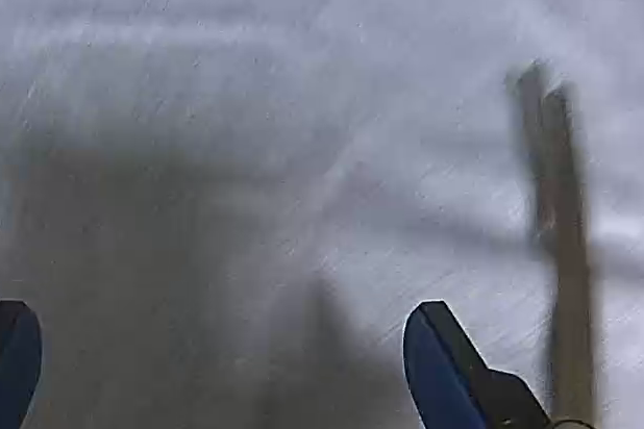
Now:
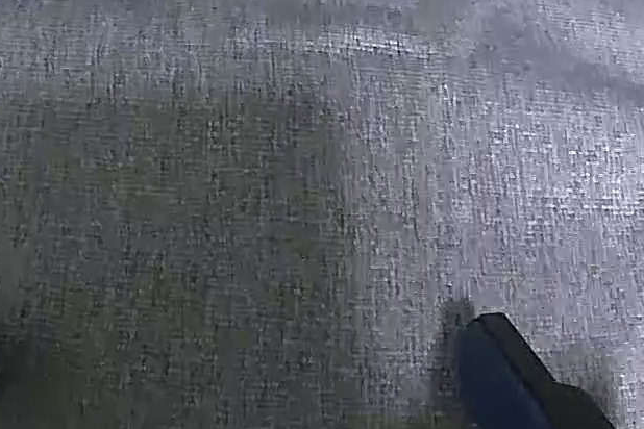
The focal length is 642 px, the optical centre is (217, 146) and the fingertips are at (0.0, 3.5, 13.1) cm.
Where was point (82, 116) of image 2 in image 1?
[14, 249]
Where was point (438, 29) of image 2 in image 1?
[300, 185]
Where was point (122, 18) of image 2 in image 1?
[46, 168]
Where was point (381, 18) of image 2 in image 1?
[254, 174]
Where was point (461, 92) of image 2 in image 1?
[313, 240]
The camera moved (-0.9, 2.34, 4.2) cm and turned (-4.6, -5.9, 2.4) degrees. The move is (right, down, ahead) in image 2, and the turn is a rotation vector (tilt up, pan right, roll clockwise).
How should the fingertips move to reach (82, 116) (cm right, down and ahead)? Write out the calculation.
Match in image 1: (14, 249)
Lens distortion: too large to triangulate
Estimated depth ~ 13.9 cm
Right of the camera = (x - centre x) * depth / focal length = (82 - 217) * 13.9 / 642 = -2.9 cm
Down from the camera = (y - centre y) * depth / focal length = (116 - 146) * 13.9 / 642 = -0.6 cm
From the fingertips = (right, down, depth) - fingertips = (-2.9, -0.6, 13.9) - (0.0, 3.5, 13.1) = (-2.9, -4.1, 0.8) cm
Between the fingers? no
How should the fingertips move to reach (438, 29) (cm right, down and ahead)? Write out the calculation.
Match in image 1: (300, 185)
Lens distortion: large, but it has little effect on this depth
With the camera's turn undone = (300, 185) rotated by (4.6, 5.9, -2.4) degrees = (369, 129)
Parallax in y = 129 - 29 = 100 px
Pixels from centre = 129 - 146 = -17 px
Depth = (focal length * move down - pixels from centre * move ahead) / parallax = (642 * 2.34 - (-17) * 4.2) / 100 = (1502.28 - (-71.4)) / 100 = 1573.68 / 100 = 15.7 cm
Right of the camera ~ 5.7 cm
Down from the camera ~ -3.0 cm
From the fingertips = (right, down, depth) - fingertips = (5.7, -3.0, 15.7) - (0.0, 3.5, 13.1) = (5.7, -6.5, 2.6) cm
Between the fingers? no
